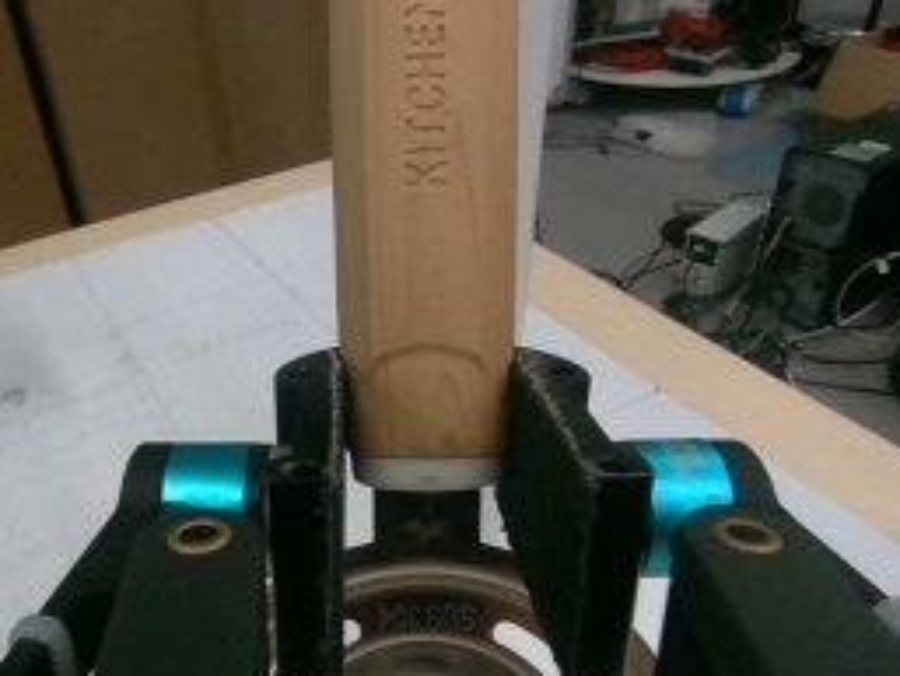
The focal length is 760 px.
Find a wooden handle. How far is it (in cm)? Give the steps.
Pixel: (421, 15)
Opposite edges: (337, 227), (513, 227)
Size in the image = 513 - 337 = 176 px
True size: about 2.2 cm
Distance = focal length * true size / size in the image = 760 * 2.2 / 176 = 9.5 cm
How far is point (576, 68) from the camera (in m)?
2.69
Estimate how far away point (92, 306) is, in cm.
58.0
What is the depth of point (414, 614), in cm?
9.5
